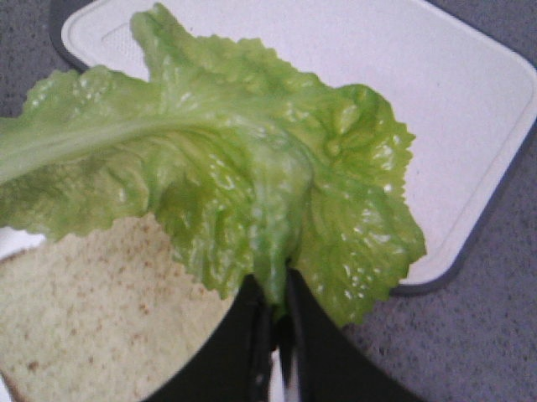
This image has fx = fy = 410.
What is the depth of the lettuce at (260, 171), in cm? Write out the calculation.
Physical size ~ 13.3 cm
Edges: (27, 98), (413, 220)
Size in pixels = sqrt((413 - 27)**2 + (220 - 98)**2) = 405 px
Distance = focal length * physical size / size in pixels = 410 * 13.3 / 405 = 13.5 cm
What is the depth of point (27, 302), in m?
0.186
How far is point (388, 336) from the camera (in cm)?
22.5
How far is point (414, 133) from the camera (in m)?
0.284
